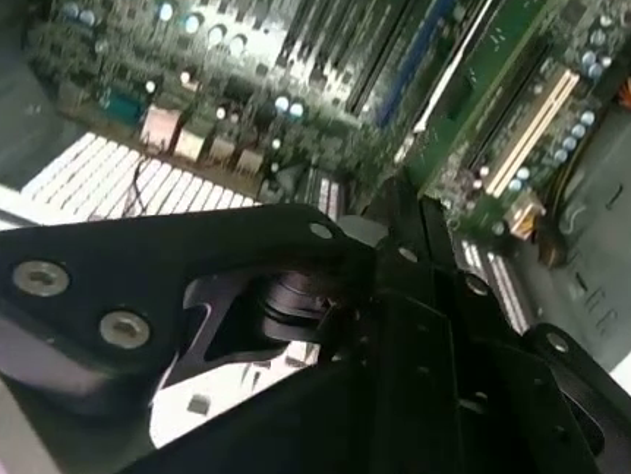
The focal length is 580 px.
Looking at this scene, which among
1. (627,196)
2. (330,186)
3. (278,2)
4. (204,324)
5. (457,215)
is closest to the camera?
(204,324)

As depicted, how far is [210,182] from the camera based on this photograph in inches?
13.56

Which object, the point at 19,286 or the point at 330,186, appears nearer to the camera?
the point at 19,286

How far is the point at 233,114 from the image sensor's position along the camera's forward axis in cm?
35.0

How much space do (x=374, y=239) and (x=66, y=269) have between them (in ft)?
0.24

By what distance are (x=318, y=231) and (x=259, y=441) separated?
5.3 centimetres

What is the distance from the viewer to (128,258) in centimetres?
8.6

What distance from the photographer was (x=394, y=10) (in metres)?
0.32

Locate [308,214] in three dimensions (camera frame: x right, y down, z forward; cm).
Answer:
(-0.1, -0.5, 11.9)

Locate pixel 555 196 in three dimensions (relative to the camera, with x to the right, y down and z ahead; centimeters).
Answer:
(15.2, -2.6, 35.6)

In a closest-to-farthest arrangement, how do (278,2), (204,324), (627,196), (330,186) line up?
(204,324), (627,196), (278,2), (330,186)

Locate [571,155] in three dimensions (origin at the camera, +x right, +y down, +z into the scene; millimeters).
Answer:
(161, -51, 352)

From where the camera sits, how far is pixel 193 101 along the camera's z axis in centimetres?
35.8

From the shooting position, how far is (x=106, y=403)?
0.07 meters

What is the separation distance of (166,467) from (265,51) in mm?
307

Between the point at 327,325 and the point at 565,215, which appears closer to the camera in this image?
the point at 327,325

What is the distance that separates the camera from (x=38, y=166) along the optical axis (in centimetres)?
29.0

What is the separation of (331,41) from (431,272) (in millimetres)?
242

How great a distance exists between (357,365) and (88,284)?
0.04 m

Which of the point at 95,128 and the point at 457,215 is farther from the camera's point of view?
the point at 457,215

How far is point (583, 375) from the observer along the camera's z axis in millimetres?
108

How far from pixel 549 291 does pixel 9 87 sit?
0.995 ft

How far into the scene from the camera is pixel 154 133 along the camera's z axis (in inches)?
13.36
